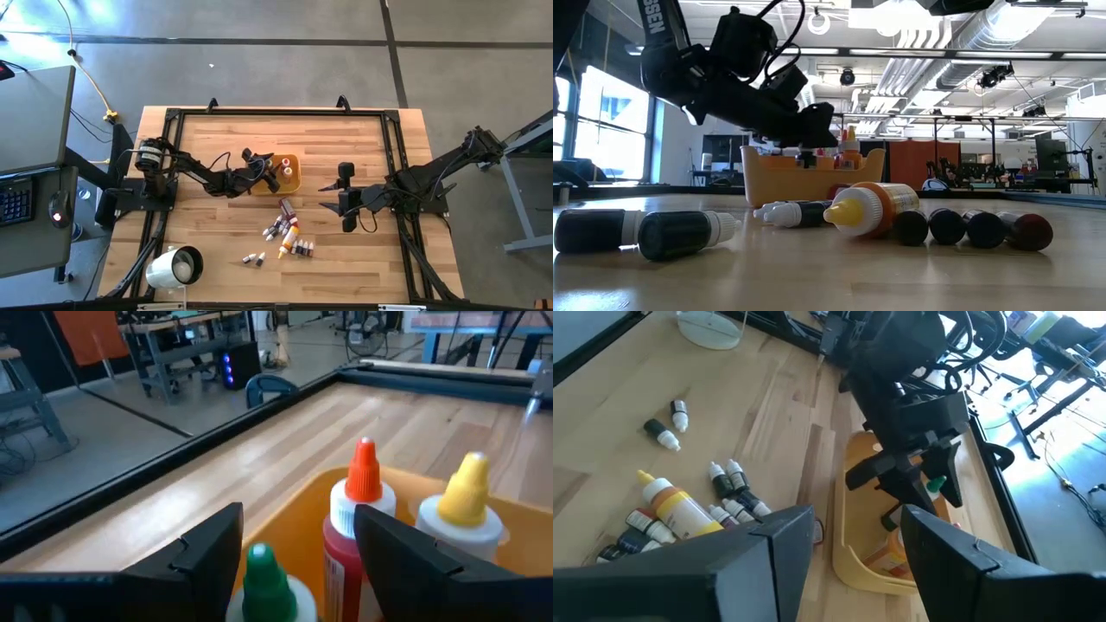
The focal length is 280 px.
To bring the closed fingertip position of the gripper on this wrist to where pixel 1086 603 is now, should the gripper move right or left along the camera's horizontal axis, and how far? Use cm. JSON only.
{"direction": "right", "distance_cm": 2.3}

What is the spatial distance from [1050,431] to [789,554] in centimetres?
399.8

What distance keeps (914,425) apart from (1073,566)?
241.1 centimetres

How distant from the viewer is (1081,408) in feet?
10.841

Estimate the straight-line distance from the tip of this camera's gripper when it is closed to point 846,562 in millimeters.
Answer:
212

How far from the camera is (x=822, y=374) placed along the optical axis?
1.905 ft

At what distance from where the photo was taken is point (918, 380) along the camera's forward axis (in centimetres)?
70.3

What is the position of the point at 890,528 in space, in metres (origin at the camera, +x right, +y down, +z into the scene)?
(0.079, 0.089, 0.403)

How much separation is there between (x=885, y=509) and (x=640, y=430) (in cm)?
34.6

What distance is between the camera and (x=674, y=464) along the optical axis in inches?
13.33

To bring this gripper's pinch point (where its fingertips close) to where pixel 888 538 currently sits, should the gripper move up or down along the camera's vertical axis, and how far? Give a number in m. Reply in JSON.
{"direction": "down", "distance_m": 0.064}

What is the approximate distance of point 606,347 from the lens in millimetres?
396

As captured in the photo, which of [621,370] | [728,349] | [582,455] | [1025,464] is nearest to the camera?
[582,455]

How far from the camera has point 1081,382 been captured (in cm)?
266.4

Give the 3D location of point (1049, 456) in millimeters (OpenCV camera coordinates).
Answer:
(2200, -102, 2864)

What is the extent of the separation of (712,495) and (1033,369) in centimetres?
407.5

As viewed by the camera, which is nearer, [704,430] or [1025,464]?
[704,430]

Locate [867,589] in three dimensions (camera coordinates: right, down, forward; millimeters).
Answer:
(37, 145, 329)

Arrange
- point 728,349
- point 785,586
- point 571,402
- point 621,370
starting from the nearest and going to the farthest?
point 785,586 < point 571,402 < point 621,370 < point 728,349

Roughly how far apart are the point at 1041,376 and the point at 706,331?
4.024 m

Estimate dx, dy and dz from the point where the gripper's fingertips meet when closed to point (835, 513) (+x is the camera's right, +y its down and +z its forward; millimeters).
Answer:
(-10, 40, 243)

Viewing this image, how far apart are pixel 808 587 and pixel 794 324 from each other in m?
0.522

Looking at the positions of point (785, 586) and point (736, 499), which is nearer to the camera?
point (785, 586)

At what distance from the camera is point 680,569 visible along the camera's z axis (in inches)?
1.86

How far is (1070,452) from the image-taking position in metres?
3.138

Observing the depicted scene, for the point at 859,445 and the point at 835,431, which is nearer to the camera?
the point at 859,445

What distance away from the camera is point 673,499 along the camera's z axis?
0.926ft
